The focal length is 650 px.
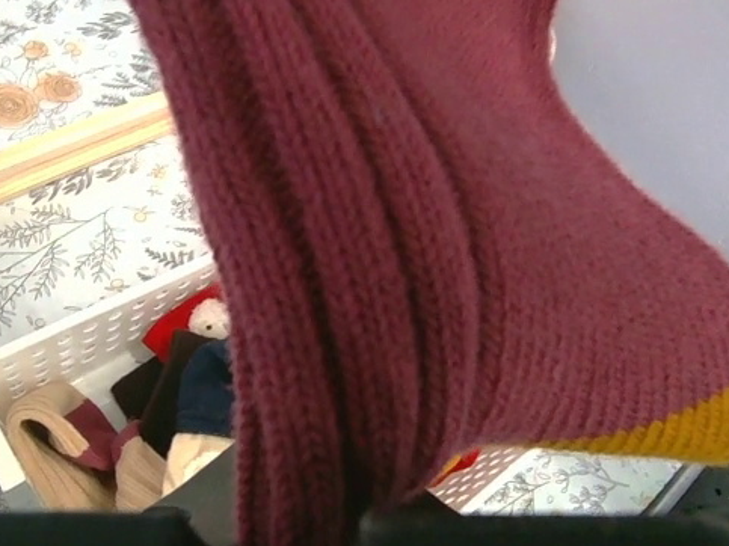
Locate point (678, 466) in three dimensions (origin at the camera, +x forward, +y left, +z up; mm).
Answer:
(552, -262, -163)

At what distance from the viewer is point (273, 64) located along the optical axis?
0.210ft

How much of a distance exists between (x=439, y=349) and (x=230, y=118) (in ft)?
0.10

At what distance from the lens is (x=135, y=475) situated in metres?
0.32

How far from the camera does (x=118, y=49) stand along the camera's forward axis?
518 mm

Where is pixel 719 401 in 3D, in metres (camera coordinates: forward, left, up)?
(0.076, -0.040, -0.015)

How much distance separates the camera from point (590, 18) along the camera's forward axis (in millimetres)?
729

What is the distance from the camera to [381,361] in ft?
0.21

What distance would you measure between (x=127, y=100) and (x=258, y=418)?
0.49 metres

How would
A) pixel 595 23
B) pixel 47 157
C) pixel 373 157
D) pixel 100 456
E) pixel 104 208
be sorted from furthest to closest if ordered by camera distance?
pixel 595 23 → pixel 104 208 → pixel 47 157 → pixel 100 456 → pixel 373 157

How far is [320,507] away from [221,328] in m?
0.34

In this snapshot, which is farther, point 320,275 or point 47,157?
point 47,157

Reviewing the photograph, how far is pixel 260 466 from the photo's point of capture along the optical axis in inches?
2.61

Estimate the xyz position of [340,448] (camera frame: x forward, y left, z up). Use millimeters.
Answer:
(65, 3, -18)

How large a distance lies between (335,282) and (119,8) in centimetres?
55.9

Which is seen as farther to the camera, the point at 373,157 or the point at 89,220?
the point at 89,220

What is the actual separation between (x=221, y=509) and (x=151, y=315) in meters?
0.33

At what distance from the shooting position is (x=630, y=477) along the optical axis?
528mm

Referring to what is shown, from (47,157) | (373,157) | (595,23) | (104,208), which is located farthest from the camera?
(595,23)

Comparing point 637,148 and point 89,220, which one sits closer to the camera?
point 89,220

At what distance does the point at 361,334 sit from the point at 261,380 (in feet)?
0.04

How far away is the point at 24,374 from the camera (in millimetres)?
334

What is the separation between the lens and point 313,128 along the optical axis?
0.06 m
